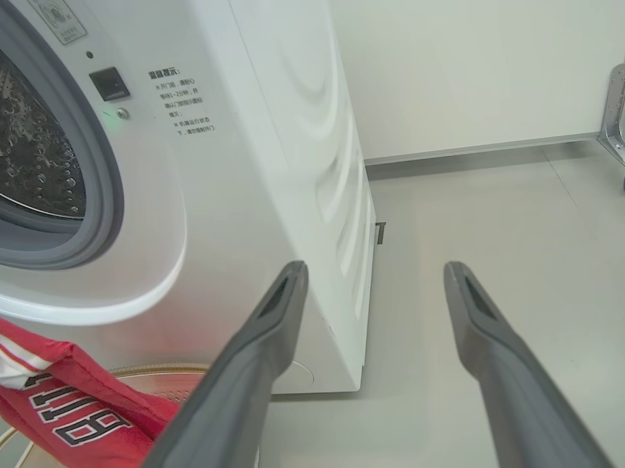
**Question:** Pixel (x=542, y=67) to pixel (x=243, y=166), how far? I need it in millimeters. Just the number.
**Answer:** 758

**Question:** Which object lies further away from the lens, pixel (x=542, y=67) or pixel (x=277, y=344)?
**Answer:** pixel (x=542, y=67)

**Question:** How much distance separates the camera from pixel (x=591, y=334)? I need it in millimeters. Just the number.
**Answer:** 454

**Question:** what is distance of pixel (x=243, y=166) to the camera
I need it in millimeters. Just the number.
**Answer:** 275

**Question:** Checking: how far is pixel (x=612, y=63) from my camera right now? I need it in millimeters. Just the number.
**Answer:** 674

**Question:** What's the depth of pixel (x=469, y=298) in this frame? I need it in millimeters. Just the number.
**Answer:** 87

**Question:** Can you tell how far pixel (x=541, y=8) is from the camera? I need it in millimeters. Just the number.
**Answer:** 653

